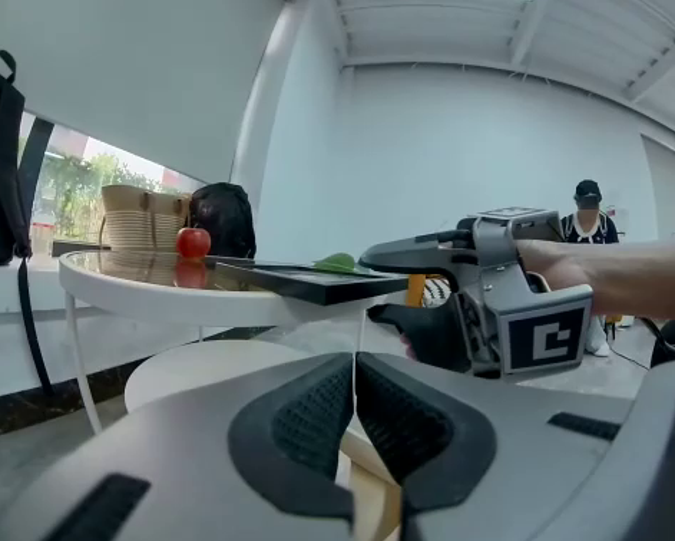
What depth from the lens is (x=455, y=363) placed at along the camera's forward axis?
0.16 meters

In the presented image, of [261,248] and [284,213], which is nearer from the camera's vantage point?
[261,248]

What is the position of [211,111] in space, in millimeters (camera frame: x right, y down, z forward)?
(-661, -794, 860)

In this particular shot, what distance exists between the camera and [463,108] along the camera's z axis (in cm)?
168.7

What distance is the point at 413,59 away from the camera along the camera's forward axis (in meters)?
1.69

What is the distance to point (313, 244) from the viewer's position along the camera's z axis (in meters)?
1.83

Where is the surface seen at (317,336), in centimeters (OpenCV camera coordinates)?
(-12.4, 40.6, 132.2)

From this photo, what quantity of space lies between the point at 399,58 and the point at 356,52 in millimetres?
528

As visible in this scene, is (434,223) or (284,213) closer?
(284,213)

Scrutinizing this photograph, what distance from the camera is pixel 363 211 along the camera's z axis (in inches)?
78.25

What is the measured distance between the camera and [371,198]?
77.28 inches

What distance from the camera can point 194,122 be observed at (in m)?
0.79

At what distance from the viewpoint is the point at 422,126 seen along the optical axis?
5.942ft

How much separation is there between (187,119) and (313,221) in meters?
1.17

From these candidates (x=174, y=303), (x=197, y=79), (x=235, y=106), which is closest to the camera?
(x=174, y=303)

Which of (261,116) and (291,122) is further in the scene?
(291,122)

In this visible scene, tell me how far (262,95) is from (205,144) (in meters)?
0.53

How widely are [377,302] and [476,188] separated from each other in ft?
6.87

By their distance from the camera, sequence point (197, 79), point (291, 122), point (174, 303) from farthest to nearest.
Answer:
point (291, 122), point (197, 79), point (174, 303)

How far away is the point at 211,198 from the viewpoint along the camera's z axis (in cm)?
79.4

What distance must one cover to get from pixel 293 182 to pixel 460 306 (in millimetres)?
1421

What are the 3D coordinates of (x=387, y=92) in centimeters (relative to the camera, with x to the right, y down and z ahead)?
(52.8, -192.3, 187.1)

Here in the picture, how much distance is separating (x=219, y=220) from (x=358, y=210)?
4.728ft
